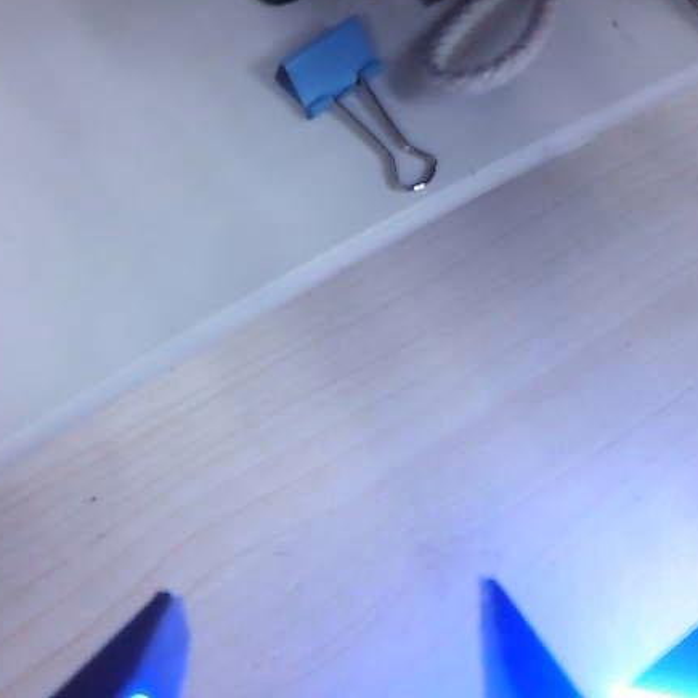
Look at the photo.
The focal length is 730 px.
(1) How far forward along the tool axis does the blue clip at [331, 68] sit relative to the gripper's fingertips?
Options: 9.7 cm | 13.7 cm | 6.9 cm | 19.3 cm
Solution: 13.7 cm
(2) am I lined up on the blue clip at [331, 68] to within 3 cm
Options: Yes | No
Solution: No
